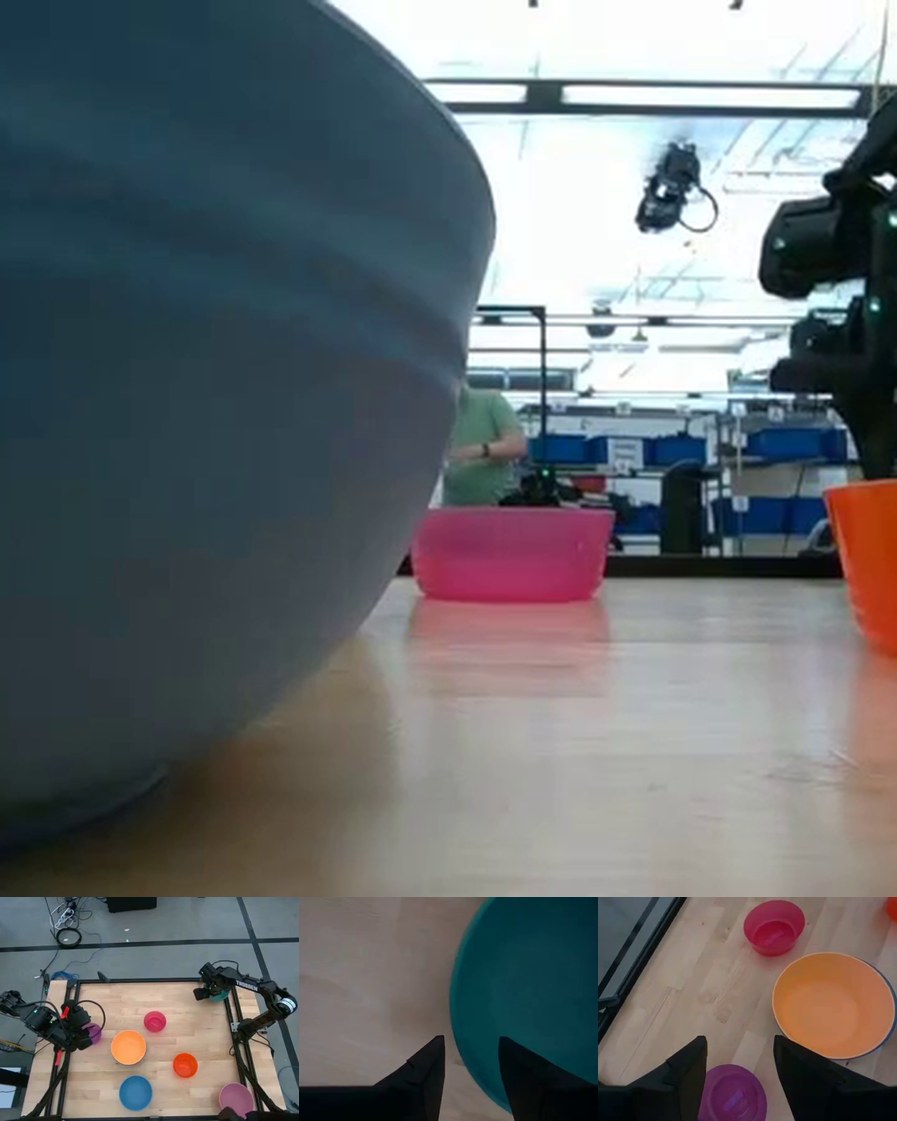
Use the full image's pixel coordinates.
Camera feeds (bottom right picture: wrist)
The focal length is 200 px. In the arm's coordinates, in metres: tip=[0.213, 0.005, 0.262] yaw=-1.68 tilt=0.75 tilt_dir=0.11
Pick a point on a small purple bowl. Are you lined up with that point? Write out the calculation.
Small purple bowl: pixel (733, 1093)
Going straight down, the gripper lands at: (761, 1077)
Error right in the image ≈ -0.051 m
Error up in the image ≈ -0.026 m
Image right, in the arm's axes = (cos(yaw), sin(yaw)) = (cos(-1.68), sin(-1.68)) = (-0.109, -0.994)
Image up, in the arm's axes = (-sin(yaw), cos(yaw)) = (0.994, -0.109)
Move = error right × image right + error up × image up = -0.051 × (-0.109, -0.994) + (-0.026) × (0.994, -0.109) = (-0.020, 0.054) m
New position = tip + move = (0.213, 0.005) + (-0.020, 0.054) = (0.193, 0.059) m
Length of the move = √((-0.020)² + 0.054²) = 0.058 m
Lined up (within 0.02 m)? 0.058 ≥ 0.02, so no
